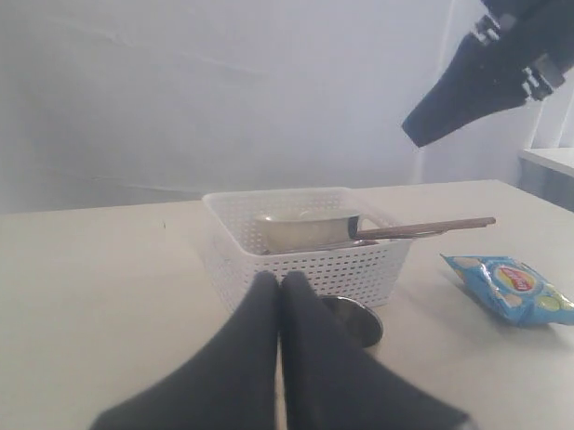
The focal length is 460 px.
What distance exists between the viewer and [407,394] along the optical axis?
65 millimetres

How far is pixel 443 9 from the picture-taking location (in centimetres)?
101.4

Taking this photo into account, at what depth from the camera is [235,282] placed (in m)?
0.475

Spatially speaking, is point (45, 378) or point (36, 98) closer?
point (45, 378)

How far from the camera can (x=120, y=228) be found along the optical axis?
628mm

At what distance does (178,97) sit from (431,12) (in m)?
0.593

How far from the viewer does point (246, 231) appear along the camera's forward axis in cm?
62.0

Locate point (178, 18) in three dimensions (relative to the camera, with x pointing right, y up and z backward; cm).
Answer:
(-18.5, 33.6, -76.8)

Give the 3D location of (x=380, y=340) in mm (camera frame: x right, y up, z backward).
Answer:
(71, -95, -355)

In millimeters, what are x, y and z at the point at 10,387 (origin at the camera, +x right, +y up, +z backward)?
(-216, -135, -366)

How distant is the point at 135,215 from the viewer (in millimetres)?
666

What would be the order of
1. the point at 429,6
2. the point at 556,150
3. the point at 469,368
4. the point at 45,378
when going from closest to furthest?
1. the point at 45,378
2. the point at 469,368
3. the point at 429,6
4. the point at 556,150

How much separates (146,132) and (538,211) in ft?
2.627

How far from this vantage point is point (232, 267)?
1.569ft

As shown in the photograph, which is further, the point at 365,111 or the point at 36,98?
the point at 365,111

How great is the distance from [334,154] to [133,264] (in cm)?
61.5

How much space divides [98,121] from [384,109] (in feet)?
2.055

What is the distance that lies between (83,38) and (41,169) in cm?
23.2

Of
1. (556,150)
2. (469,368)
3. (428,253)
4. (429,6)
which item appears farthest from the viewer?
(556,150)

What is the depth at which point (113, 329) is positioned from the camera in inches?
17.49

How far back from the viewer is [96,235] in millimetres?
600

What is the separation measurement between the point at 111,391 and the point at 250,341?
34.5cm
